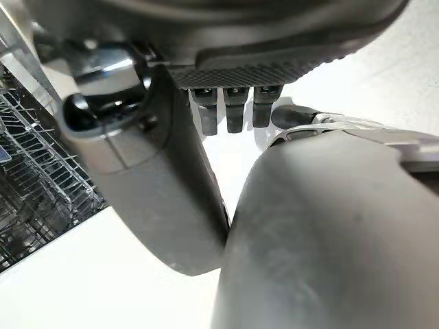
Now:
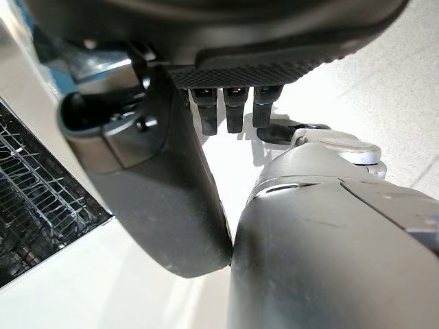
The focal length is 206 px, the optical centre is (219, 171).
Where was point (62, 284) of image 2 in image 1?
[87, 257]
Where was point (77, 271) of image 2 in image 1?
[100, 245]
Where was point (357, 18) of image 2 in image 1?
on the gripper
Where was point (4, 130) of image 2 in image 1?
[18, 104]
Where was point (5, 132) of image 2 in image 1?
[18, 106]
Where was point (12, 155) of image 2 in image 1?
[26, 130]
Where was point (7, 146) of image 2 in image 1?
[22, 121]
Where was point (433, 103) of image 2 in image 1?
out of view
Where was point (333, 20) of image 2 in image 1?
on the gripper
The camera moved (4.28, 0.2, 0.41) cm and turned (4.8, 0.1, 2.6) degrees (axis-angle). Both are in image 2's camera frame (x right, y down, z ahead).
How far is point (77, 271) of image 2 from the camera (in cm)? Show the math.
Match in image 1: (100, 245)
Lens distortion: small
Corrected for the turn = (100, 245) rotated by (-4.8, -0.1, -2.6) degrees = (99, 271)
Shift in x = 99 - 77 = 22 px
Pixels from centre = 99 - 219 = -120 px
Depth = (focal length * move right - pixels from centre * move ahead) / shift = (206 * 4.28 - (-120) * 0.41) / 22 = (881.68 - (-49.2)) / 22 = 930.88 / 22 = 42.3 cm
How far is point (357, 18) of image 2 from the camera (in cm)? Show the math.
Match in image 1: it moves with the camera, so can't triangulate
Depth by eye: about 4.3 cm
